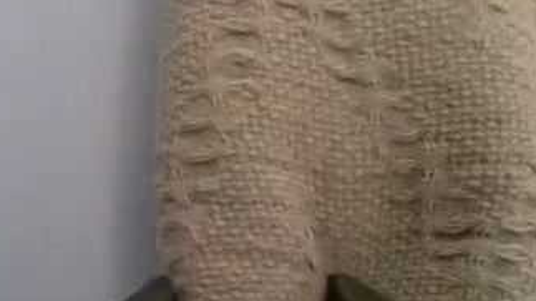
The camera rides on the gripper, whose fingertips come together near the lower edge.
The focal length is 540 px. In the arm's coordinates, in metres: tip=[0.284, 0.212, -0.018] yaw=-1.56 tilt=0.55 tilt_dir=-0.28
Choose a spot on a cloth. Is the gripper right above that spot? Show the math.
Cloth: pixel (445, 122)
Where the gripper would land: (250, 299)
Offset right in the picture ~ 0.040 m
Offset up in the picture ~ 0.037 m
Picture right, in the arm's axes = (cos(yaw), sin(yaw)) = (cos(-1.56), sin(-1.56)) = (0.011, -1.000)
Picture up, in the arm's axes = (-sin(yaw), cos(yaw)) = (1.000, 0.011)
Move = offset right * picture right + offset up * picture up = 0.040 * (0.011, -1.000) + 0.037 * (1.000, 0.011) = (0.037, -0.040) m
Target = tip + move = (0.284, 0.212) + (0.037, -0.040) = (0.321, 0.172) m
Distance to move = sqrt(0.037**2 + (-0.040)**2) = 0.054 m
Lined up (within 0.02 m)? 0.054 >= 0.02, so no
